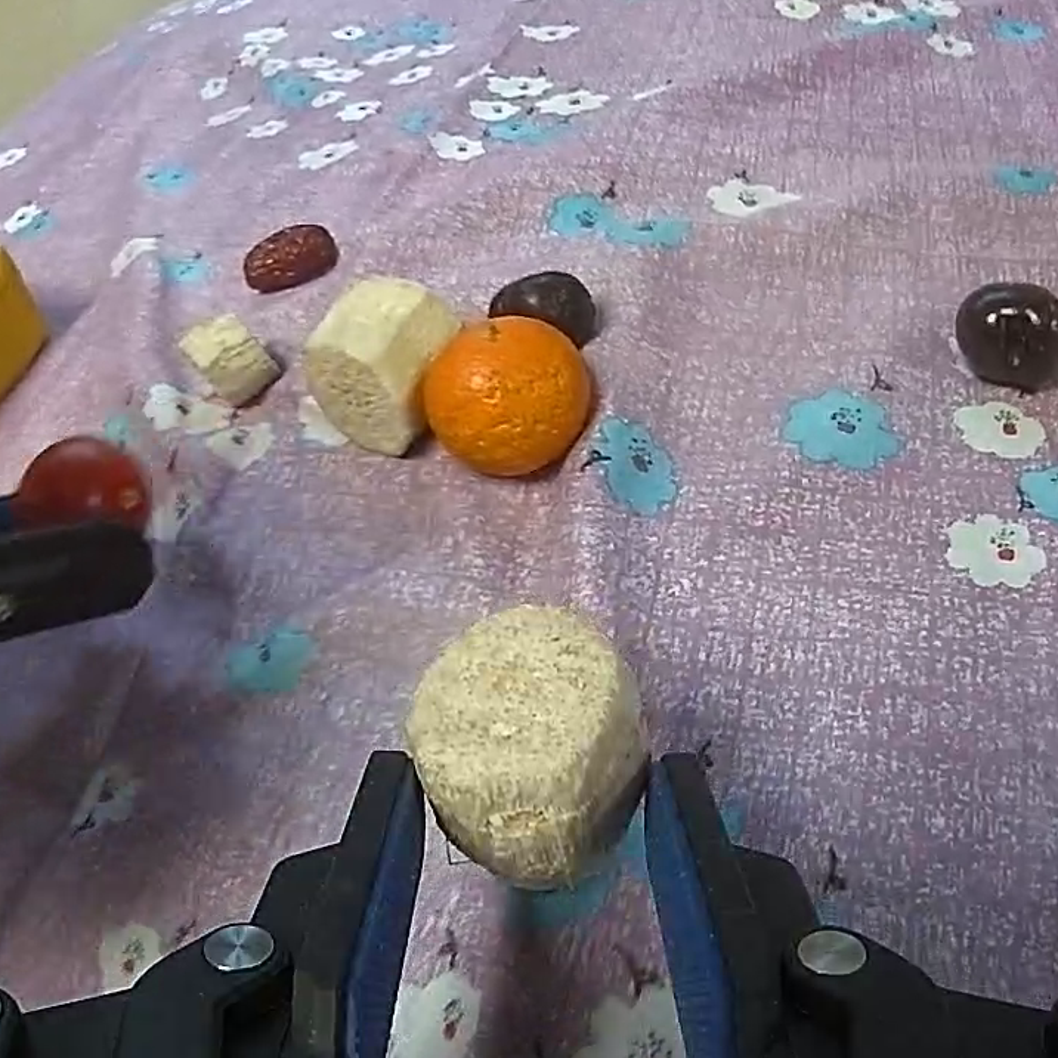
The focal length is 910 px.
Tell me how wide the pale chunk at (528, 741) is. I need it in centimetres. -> About 3.4 centimetres across.
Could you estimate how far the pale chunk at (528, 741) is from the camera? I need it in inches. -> Approximately 4.4 inches.
